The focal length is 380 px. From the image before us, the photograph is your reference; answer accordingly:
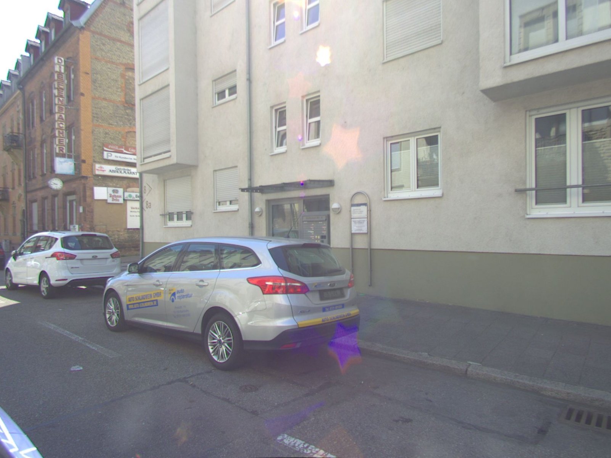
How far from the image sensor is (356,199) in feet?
27.3

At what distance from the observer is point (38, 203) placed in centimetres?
2510

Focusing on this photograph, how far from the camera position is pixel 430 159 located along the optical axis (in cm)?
739

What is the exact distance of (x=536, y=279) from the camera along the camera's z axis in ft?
20.2

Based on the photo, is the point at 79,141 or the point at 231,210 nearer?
the point at 231,210

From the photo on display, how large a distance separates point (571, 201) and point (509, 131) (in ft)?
4.66

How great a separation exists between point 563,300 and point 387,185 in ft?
11.8

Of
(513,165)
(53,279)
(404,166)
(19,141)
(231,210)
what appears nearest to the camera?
(513,165)

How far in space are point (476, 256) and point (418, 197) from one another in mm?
1457

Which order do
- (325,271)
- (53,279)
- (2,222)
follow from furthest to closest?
(2,222)
(53,279)
(325,271)

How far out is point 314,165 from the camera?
9.07m

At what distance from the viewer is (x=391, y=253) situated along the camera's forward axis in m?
7.80

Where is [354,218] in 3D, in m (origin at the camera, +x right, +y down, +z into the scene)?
(1.06, -0.21, 8.31)

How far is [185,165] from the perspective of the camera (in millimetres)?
12040

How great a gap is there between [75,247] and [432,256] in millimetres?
8317

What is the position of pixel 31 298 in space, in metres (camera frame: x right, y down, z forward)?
(-6.60, 1.63, 9.09)

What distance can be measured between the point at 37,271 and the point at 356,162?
800 cm

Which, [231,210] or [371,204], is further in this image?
[231,210]

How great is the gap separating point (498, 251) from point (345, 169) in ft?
11.6

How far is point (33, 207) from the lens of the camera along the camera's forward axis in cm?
2676

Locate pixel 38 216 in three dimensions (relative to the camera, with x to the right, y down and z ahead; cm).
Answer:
(-1785, -83, 2518)

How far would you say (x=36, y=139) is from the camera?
83.8 ft

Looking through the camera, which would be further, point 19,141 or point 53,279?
point 19,141
